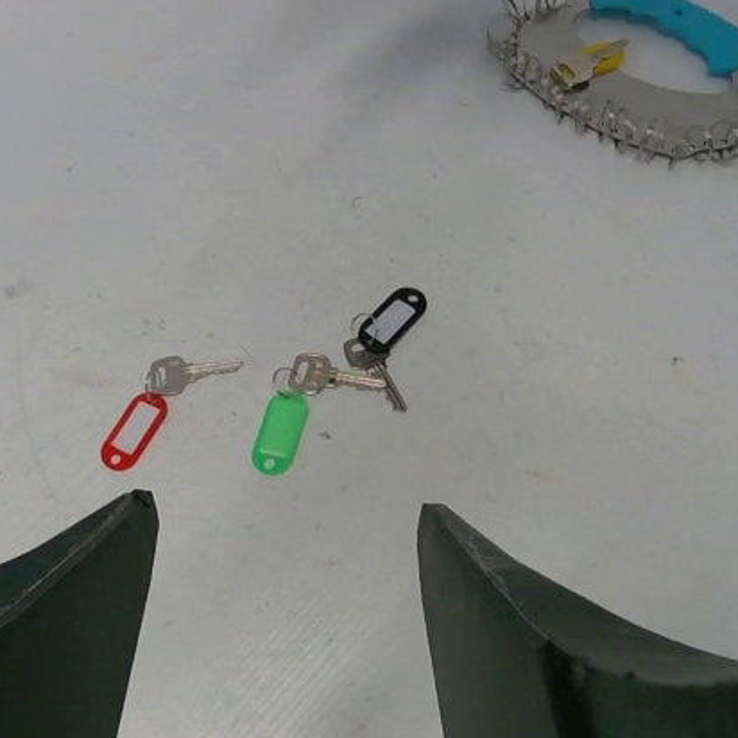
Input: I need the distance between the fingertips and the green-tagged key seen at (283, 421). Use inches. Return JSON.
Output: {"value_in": 9.1}
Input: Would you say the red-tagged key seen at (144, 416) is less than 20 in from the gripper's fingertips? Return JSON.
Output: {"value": true}
